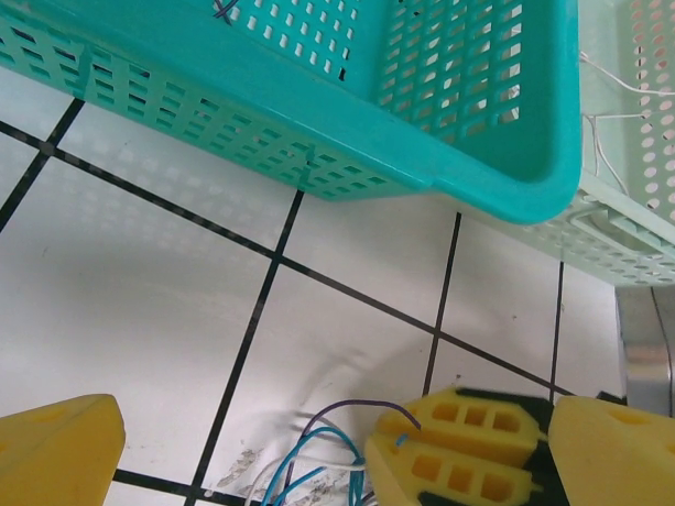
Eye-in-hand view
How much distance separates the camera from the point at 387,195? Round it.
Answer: 18 centimeters
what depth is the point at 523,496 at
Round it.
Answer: 14 centimeters
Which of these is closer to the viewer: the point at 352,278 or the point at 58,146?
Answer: the point at 58,146
